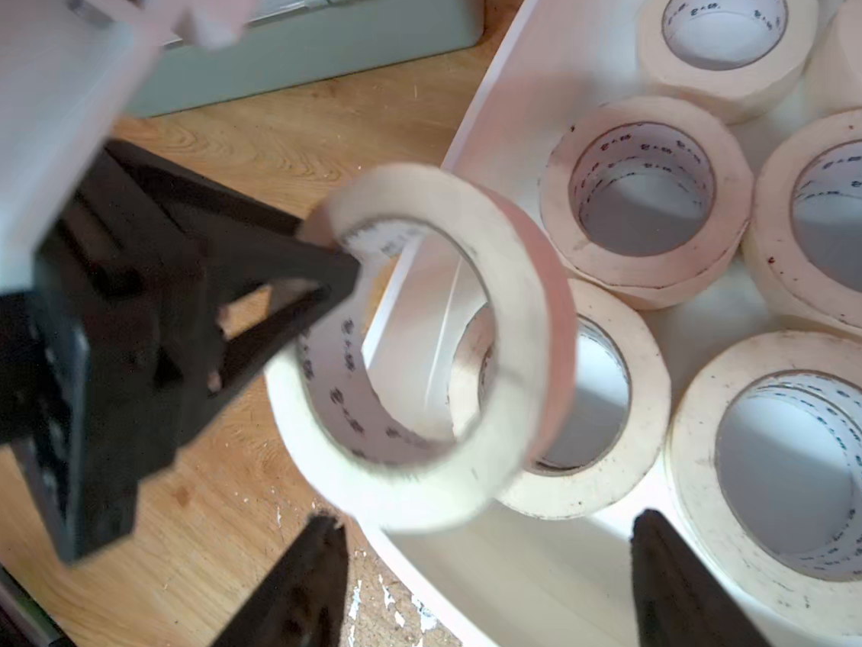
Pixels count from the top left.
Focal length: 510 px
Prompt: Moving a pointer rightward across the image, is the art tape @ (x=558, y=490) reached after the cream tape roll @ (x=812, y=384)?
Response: No

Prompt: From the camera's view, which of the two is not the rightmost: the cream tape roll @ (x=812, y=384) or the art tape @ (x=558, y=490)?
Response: The art tape

